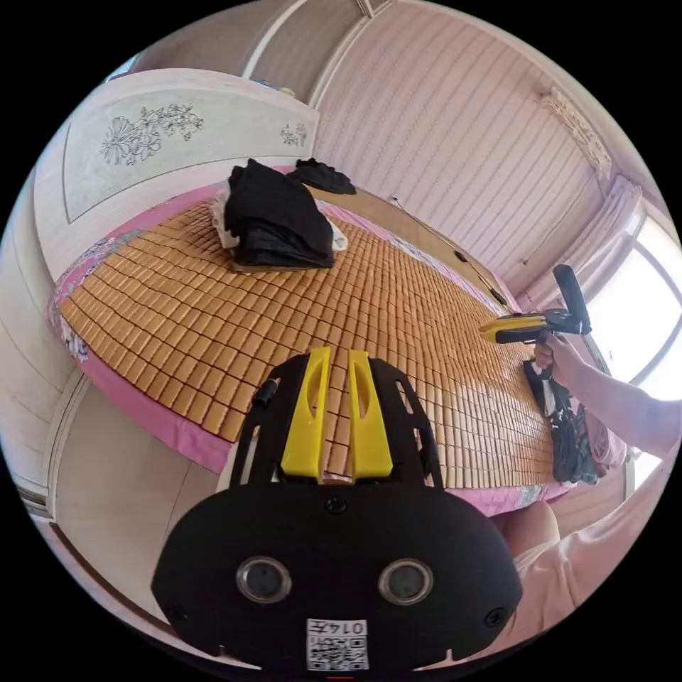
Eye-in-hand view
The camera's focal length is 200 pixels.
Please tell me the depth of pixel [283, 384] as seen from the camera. 90mm
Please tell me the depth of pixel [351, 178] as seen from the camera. 1306mm
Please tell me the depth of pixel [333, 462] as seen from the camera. 223mm
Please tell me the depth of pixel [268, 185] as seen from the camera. 318mm
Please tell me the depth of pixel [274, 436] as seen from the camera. 68mm
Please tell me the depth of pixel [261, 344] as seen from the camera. 276mm
